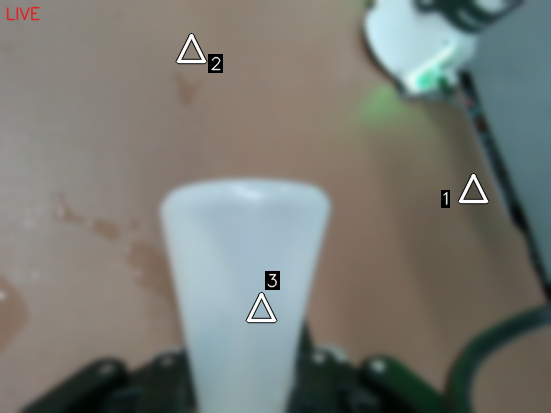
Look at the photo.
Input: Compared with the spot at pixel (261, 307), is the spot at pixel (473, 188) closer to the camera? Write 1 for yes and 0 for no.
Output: 0
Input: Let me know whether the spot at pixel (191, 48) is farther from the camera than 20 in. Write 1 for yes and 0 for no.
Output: 0
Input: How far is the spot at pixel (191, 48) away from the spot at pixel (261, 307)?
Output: 14.0 in.
